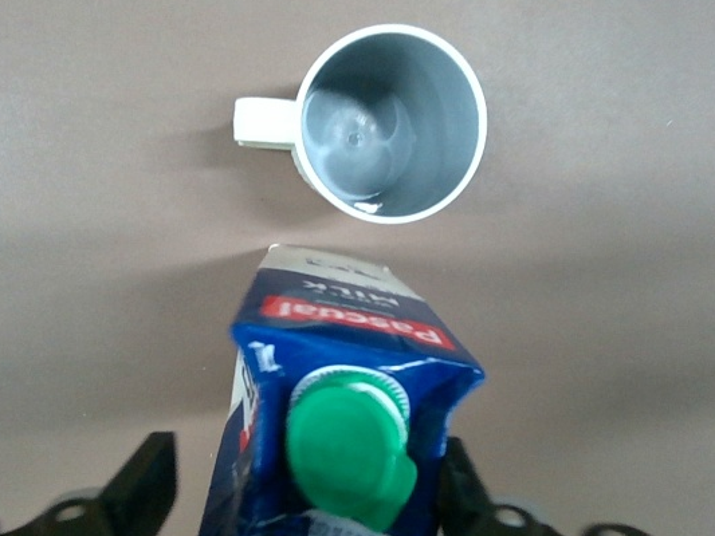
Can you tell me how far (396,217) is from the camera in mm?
225

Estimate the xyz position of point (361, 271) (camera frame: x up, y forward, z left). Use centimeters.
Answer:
(-0.2, 27.3, -0.2)

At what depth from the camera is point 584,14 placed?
0.318 m

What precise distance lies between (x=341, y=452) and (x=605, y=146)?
28.9 cm

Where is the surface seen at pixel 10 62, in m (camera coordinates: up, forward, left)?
(0.110, 0.270, 0.186)

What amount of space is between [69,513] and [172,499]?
0.162ft

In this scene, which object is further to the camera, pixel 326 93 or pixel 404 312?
pixel 326 93

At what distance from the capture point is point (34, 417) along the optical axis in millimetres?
307

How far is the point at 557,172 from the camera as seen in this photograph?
333mm

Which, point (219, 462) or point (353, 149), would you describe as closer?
point (219, 462)

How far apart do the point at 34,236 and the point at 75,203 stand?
0.101ft

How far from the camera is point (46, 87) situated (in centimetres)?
27.5

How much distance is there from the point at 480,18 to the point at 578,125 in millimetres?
90

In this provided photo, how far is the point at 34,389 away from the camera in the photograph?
0.996 ft

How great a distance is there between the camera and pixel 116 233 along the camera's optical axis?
29.5cm

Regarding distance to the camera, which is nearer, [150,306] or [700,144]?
[150,306]

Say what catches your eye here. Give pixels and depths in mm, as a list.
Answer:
- green cap [348, 452]: 129 mm
- carton [348, 337]: 144 mm

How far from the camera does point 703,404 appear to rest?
0.385m
